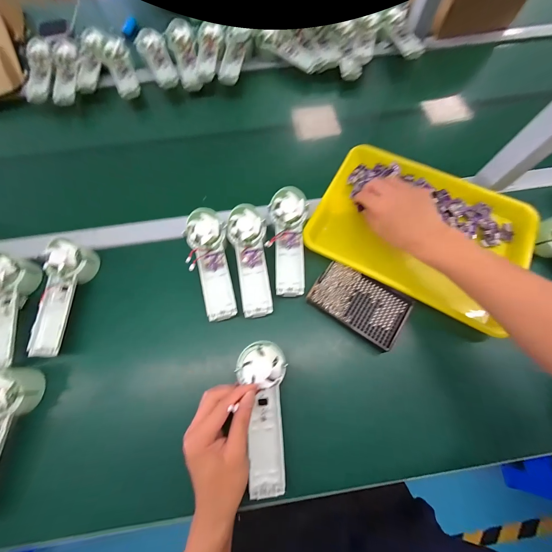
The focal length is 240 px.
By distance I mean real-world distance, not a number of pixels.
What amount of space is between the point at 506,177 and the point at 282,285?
0.424 m

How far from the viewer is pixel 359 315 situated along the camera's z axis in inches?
14.41

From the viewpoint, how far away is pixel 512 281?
267 millimetres

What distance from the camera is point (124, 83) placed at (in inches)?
20.19

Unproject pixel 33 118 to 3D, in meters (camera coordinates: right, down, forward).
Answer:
(-0.521, -0.338, 0.521)

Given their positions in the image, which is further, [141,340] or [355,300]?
[141,340]

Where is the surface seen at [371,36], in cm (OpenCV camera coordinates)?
(22.2, -55.5, 56.1)

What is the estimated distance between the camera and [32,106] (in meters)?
0.503

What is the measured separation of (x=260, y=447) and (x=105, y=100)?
2.494 ft

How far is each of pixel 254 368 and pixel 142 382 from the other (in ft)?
1.032

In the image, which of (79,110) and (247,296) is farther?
(79,110)

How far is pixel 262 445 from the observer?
30.8cm

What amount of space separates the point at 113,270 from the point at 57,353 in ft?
0.494

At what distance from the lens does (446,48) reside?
0.568 m

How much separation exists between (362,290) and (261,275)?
15.9cm

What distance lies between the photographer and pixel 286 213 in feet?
1.292

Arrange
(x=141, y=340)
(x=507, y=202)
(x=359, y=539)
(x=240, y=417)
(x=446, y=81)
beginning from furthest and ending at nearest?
(x=446, y=81) → (x=141, y=340) → (x=507, y=202) → (x=359, y=539) → (x=240, y=417)

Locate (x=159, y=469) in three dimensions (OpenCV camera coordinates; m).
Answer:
(-0.233, 0.386, 0.484)

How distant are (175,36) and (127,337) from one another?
667 mm

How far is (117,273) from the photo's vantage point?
1.453ft

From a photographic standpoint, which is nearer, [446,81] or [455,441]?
[455,441]

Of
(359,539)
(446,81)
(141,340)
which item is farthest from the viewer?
(446,81)

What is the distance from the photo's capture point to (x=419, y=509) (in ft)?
1.083
